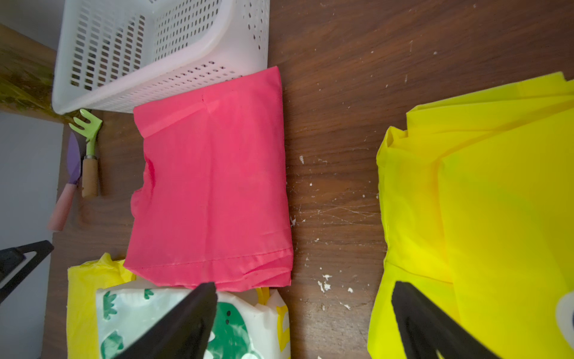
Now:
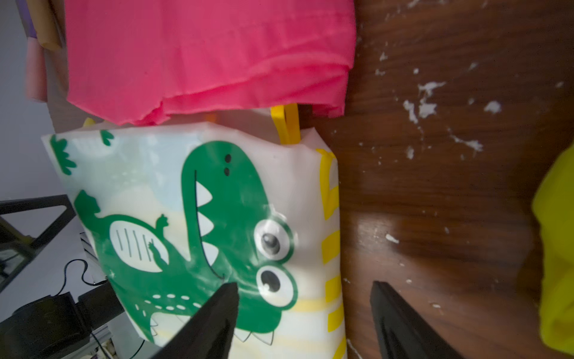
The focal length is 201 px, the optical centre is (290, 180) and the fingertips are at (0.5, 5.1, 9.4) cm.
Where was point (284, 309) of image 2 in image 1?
out of view
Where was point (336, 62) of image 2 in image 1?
[284, 268]
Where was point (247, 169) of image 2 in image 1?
[239, 321]
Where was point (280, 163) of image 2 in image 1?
[257, 320]
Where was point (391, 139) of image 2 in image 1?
[314, 299]
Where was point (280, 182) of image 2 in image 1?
[257, 331]
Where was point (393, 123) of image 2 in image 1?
[314, 291]
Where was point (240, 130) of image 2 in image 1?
[236, 296]
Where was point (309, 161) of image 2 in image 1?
[272, 319]
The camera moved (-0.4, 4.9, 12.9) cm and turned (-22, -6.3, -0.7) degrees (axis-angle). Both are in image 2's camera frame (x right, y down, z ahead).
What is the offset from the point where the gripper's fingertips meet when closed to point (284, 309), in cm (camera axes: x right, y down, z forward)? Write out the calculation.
Same point in image 1: out of view, so can't triangulate
Estimated depth ≈ 11.2 cm
Right of the camera ≈ -0.4 cm
Down from the camera ≈ 6.7 cm
Offset = (right, down, depth) - fingertips = (-0.4, 6.7, 11.2) - (0.5, 5.1, 9.4) = (-0.9, 1.6, 1.8) cm
Would closing now pinch that exact spot? no
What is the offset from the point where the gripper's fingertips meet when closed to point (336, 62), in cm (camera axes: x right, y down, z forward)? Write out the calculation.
Same point in image 1: (284, 268)
Lens distortion: small, but non-square pixels can throw off triangulation
Estimated depth ≈ 8.9 cm
Right of the camera ≈ 2.0 cm
Down from the camera ≈ -4.9 cm
Offset = (right, down, depth) - fingertips = (2.0, -4.9, 8.9) - (0.5, 5.1, 9.4) = (1.5, -10.0, -0.5) cm
Would closing now pinch that exact spot? no
